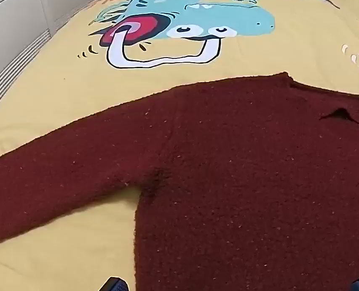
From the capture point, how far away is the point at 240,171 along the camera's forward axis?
0.28 m

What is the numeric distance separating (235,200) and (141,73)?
0.32 meters

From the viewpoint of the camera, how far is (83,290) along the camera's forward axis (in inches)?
8.76

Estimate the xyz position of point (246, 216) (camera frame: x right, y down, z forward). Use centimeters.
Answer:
(6.4, 6.9, 24.1)

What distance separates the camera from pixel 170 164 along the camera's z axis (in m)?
0.29

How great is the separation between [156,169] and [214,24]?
18.70 inches

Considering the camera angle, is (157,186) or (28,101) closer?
(157,186)

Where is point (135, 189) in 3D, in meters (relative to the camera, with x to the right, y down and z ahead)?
(-0.051, 0.049, 0.295)

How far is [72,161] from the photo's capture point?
325 mm

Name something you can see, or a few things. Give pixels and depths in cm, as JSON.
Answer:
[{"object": "dark red knitted sweater", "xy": [278, 214], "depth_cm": 23.8}, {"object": "teal dinosaur", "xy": [202, 0], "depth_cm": 79.7}]

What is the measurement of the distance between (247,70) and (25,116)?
428 mm

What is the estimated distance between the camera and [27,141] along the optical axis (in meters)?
0.40

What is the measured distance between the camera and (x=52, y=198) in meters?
0.29

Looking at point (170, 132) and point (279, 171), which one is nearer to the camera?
point (279, 171)

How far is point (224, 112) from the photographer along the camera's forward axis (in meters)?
0.34

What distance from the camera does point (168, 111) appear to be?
356 millimetres

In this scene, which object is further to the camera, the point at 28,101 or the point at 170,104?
the point at 28,101

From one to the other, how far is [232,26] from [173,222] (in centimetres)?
52.3
